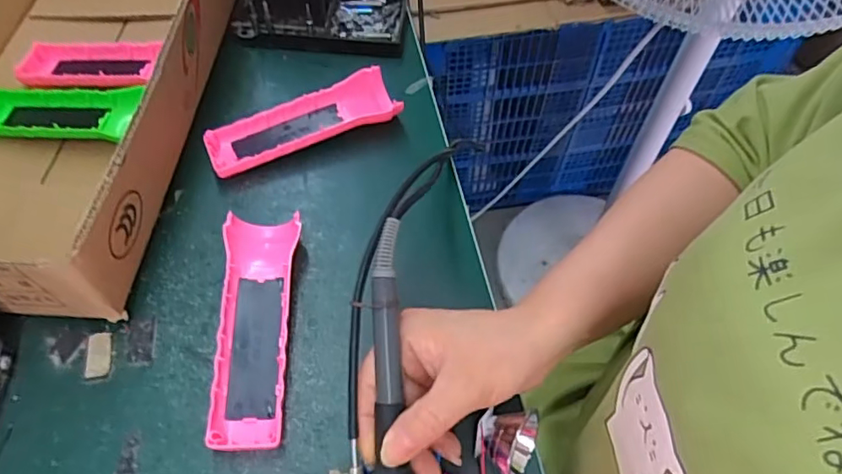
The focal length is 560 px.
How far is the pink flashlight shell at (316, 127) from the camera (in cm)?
45.3
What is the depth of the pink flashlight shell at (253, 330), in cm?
36.2
